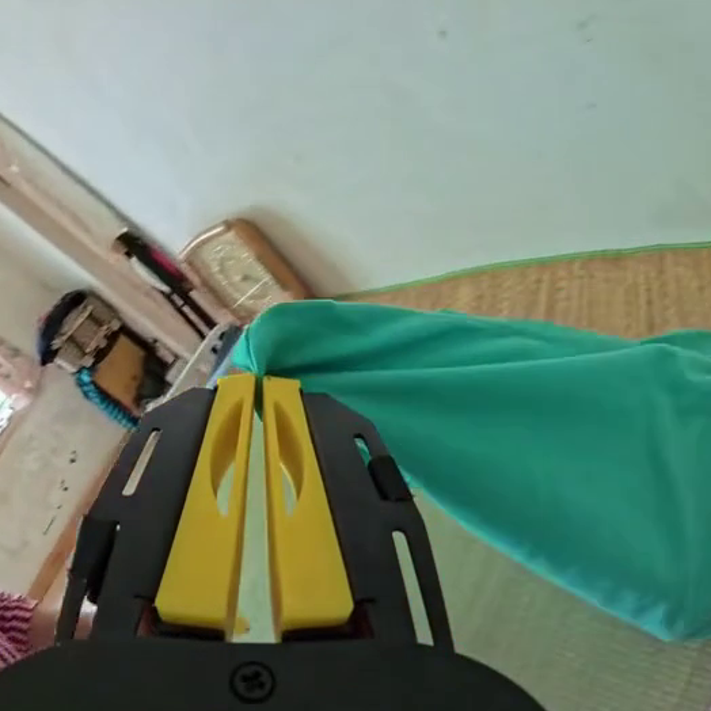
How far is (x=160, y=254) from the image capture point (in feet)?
4.655

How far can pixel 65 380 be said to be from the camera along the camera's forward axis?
280.0cm

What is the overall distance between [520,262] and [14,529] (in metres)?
4.124

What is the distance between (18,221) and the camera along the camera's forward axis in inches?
71.75

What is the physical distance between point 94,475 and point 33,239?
2.230m

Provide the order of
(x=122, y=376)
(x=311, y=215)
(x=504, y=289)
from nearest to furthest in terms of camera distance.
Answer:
(x=504, y=289) < (x=311, y=215) < (x=122, y=376)

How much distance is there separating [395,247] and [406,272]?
8.1 cm

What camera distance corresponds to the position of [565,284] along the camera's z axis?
64.7 cm

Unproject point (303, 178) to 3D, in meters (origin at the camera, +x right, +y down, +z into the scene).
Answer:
(-0.106, -0.417, 0.853)

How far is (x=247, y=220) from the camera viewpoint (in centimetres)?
103.7

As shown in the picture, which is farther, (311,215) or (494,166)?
(311,215)

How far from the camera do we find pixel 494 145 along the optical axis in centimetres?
61.5

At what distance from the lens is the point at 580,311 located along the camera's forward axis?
0.597 metres

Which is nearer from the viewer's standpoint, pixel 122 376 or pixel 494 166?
pixel 494 166

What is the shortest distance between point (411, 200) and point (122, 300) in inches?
86.31

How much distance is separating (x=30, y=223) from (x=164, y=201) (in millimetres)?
1574

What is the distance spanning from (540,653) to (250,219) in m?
1.126

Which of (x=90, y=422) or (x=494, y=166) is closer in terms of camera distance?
(x=494, y=166)

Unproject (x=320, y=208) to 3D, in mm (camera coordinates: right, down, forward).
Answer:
(-73, -363, 917)

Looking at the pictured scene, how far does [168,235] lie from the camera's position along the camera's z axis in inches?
50.57

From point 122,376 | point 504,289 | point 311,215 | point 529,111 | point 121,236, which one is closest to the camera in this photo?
point 529,111

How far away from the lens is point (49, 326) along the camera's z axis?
203.8 centimetres

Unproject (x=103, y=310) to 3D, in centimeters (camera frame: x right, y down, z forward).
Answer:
(-177.6, -36.6, 234.3)
